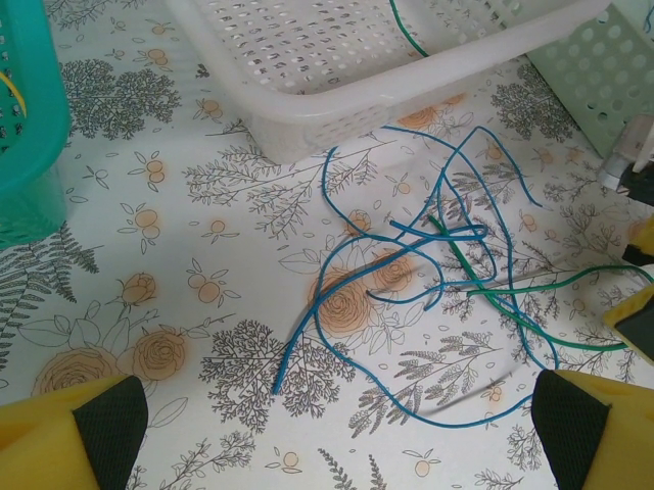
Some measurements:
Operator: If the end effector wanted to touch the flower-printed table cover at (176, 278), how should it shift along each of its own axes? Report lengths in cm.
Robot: Left: 9.2 cm / down: 4.7 cm / forward: 13.1 cm.
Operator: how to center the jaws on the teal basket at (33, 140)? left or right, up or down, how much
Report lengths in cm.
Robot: Left: 10.5 cm / up: 4.5 cm.
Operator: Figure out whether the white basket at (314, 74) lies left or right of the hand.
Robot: Left.
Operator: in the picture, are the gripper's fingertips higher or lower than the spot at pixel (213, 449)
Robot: Higher.
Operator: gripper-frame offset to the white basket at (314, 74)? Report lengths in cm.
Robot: Left: 1.5 cm / up: 5.8 cm / forward: 26.2 cm.
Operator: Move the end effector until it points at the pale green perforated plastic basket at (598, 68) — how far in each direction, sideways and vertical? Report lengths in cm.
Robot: Right: 20.8 cm / up: 6.2 cm.
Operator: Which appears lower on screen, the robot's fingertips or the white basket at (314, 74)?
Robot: The robot's fingertips.
